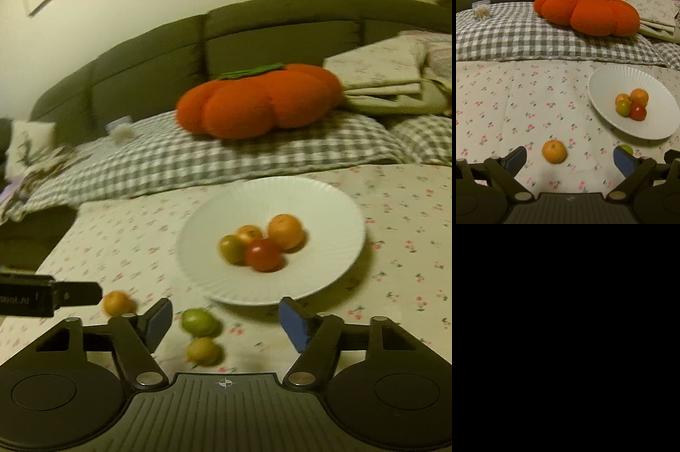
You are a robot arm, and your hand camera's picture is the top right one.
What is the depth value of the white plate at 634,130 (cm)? Maybe 26.5 centimetres.
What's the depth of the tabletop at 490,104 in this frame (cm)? Approximately 30.0 centimetres.
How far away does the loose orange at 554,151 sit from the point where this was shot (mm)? Maybe 228 millimetres.
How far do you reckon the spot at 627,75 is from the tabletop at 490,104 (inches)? It comes to 12.7 inches.
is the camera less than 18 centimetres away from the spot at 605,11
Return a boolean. False
